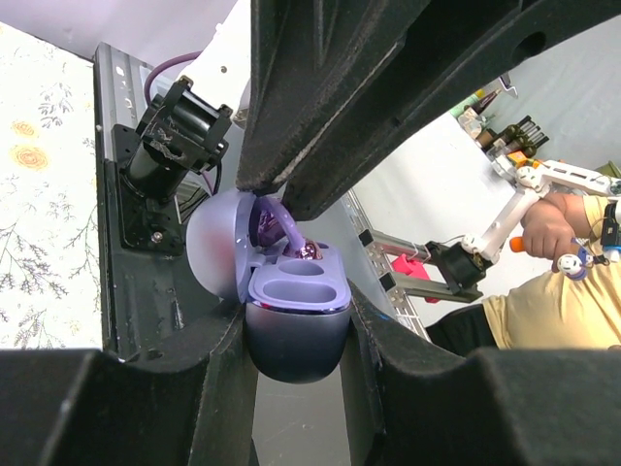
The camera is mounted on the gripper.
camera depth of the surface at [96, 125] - 0.49 metres
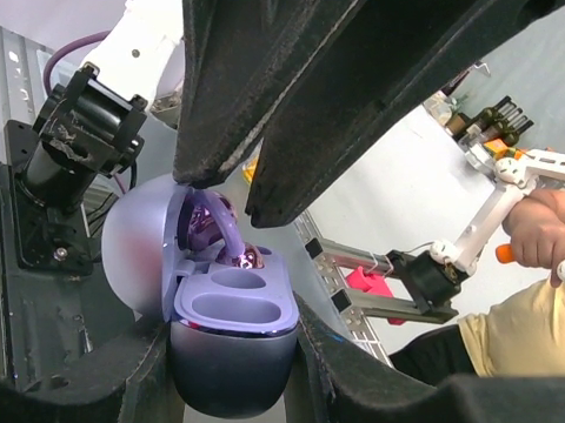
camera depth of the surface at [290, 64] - 0.09 metres
